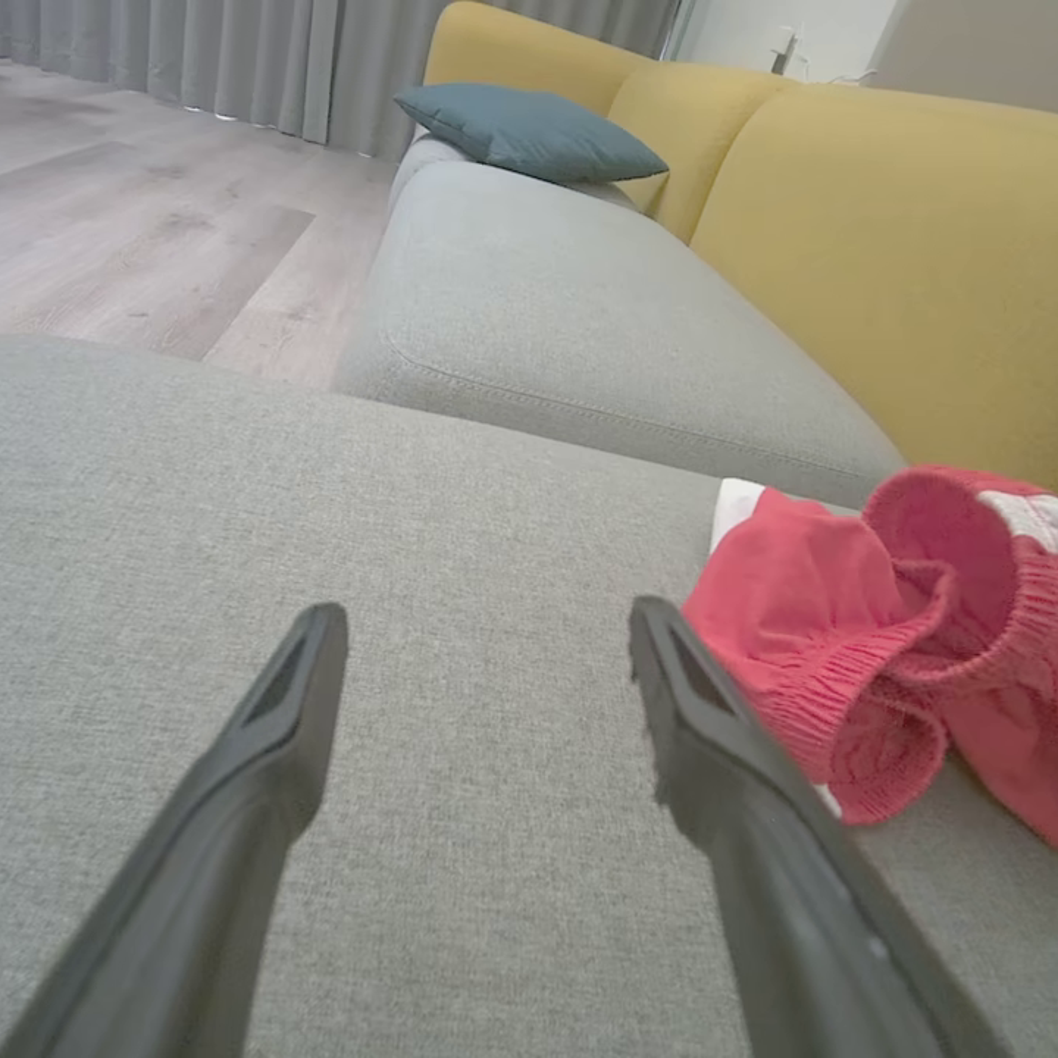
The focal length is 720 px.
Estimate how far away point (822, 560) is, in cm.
22.4
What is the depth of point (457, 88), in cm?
166.7
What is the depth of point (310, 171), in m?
2.710
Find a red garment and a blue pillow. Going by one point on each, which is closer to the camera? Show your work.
Red garment: pixel (911, 629), depth ≈ 21.2 cm
Blue pillow: pixel (532, 134), depth ≈ 150.3 cm
Compare the depths: 21.2 < 150.3
Closer: red garment
